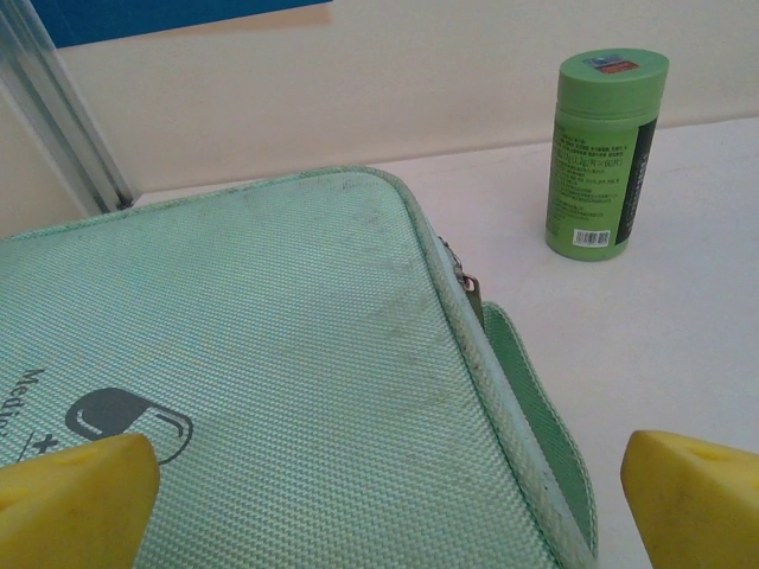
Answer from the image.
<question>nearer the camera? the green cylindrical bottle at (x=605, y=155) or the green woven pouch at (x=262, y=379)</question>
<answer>the green woven pouch</answer>
